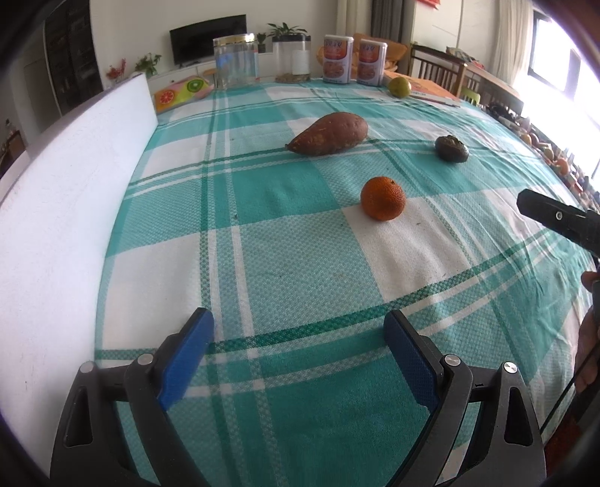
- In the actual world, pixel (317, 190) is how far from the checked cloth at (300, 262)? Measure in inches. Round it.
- around 3in
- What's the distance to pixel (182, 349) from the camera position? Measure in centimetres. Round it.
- around 8cm
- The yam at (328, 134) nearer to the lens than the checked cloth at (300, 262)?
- no
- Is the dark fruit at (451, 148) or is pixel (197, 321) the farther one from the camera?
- the dark fruit at (451, 148)
